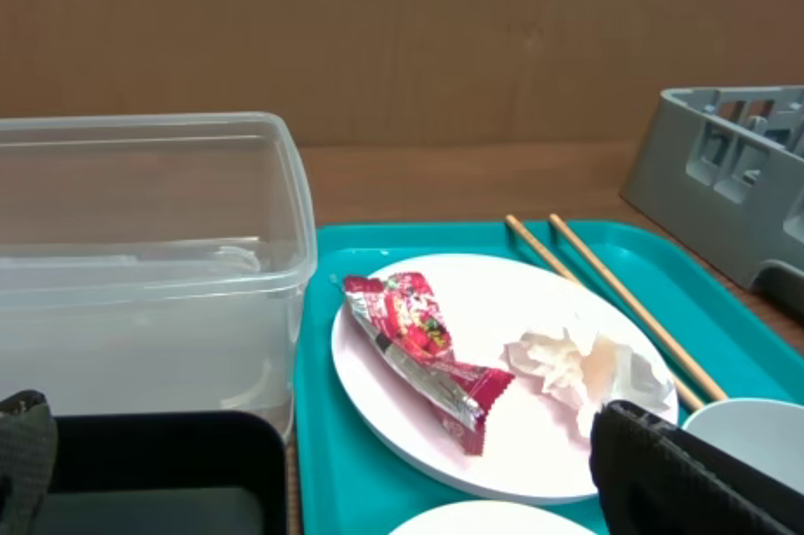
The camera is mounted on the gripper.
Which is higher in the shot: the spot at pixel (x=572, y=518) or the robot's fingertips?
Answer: The robot's fingertips
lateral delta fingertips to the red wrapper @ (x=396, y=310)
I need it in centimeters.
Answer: Right by 4.3 cm
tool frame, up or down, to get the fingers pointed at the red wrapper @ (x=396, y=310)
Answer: Down
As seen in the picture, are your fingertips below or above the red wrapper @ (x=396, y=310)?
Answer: Below
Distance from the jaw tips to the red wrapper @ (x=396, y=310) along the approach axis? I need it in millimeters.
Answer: Around 216 mm
